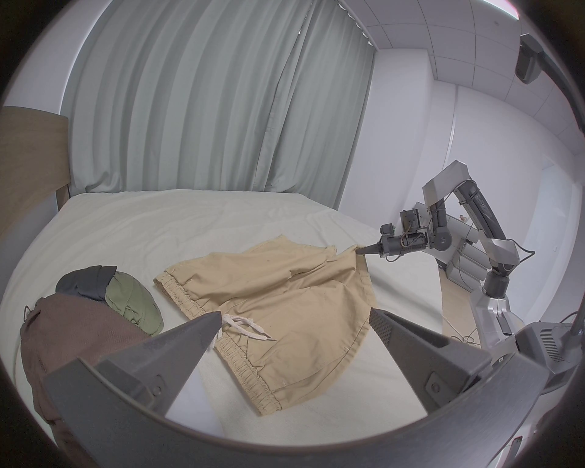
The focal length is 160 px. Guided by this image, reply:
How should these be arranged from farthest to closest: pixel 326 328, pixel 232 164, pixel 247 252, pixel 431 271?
pixel 232 164 > pixel 431 271 > pixel 247 252 > pixel 326 328

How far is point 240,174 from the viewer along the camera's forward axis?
1253 millimetres

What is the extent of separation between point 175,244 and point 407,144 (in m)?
2.538

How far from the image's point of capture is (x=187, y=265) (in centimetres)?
29.2

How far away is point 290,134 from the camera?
129.6cm

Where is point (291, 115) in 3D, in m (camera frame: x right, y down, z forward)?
(-0.006, -1.066, 1.210)

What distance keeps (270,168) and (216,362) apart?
1.495m

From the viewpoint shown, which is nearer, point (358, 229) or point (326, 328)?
point (326, 328)

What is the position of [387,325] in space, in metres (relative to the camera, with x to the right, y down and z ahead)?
(0.054, 0.052, 0.073)

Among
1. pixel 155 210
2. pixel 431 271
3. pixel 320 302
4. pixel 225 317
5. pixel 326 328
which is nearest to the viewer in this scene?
pixel 225 317

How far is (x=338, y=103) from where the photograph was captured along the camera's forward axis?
4.697 ft

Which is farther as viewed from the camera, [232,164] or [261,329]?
[232,164]

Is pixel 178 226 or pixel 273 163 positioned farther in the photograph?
pixel 273 163

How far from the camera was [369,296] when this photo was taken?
0.377 meters

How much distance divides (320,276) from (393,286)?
0.299 metres

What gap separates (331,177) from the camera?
6.382ft

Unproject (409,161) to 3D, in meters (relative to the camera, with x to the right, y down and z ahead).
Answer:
(1.545, -0.957, 1.678)

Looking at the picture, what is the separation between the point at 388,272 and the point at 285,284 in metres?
0.451

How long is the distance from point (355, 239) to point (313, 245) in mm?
303

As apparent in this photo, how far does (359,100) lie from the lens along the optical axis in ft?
5.238

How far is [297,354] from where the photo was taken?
22.4cm

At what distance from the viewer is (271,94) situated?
3.334ft

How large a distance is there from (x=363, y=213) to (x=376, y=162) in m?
0.726
